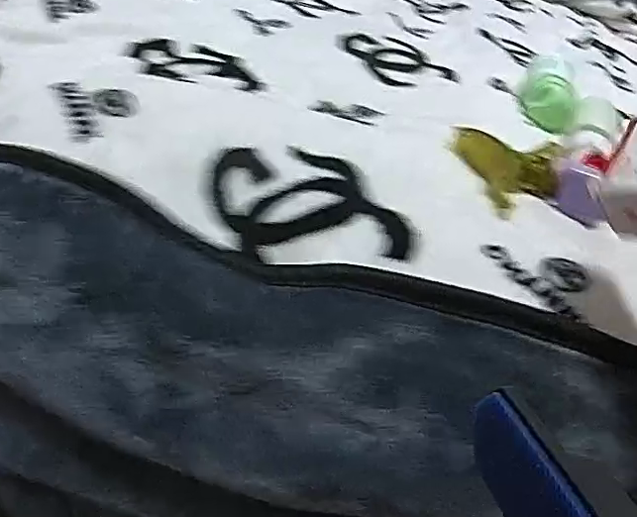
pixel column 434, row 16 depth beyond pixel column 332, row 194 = 39.4 cm.
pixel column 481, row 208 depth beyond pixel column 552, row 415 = 10.2 cm.
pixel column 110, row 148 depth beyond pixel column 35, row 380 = 8.0 cm.
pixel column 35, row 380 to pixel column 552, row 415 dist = 20.5 cm.
